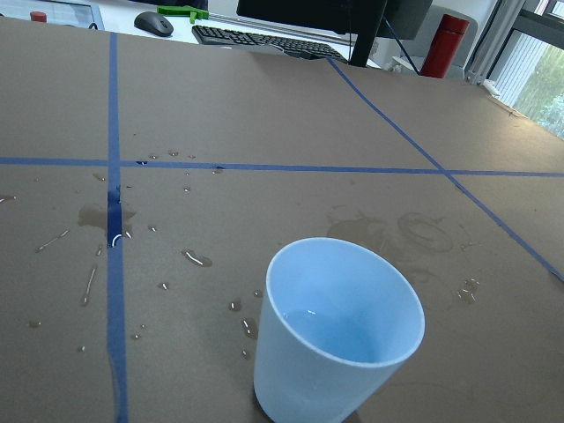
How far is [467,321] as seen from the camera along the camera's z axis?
31.7 centimetres

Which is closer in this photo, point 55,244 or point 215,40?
point 55,244

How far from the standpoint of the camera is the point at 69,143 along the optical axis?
38.5 centimetres

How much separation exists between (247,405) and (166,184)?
0.21 metres

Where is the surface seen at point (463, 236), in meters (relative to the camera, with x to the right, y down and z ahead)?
(0.185, 0.027, 0.414)

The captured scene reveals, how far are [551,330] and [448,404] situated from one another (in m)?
0.14

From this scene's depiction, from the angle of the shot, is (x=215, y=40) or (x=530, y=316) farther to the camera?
(x=215, y=40)

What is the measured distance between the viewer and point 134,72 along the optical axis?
0.55 m

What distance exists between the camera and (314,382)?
17.6cm

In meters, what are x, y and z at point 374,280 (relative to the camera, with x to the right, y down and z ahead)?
(0.050, 0.039, 0.222)

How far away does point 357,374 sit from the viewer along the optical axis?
165 mm

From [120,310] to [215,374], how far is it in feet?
0.24

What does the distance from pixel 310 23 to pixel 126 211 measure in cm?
72.4

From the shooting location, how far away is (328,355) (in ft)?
0.53

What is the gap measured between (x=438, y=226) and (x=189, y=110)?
12.52 inches

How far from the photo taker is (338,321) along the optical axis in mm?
243

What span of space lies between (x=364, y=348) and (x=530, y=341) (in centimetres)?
17.0

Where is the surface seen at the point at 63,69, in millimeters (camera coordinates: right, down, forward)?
(-274, -177, 509)

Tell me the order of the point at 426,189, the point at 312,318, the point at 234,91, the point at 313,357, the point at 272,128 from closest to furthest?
the point at 313,357 < the point at 312,318 < the point at 426,189 < the point at 272,128 < the point at 234,91

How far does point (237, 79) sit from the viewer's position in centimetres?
62.1

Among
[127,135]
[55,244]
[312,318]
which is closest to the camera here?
[312,318]

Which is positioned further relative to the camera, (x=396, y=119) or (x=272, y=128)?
(x=396, y=119)

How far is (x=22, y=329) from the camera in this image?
0.23m
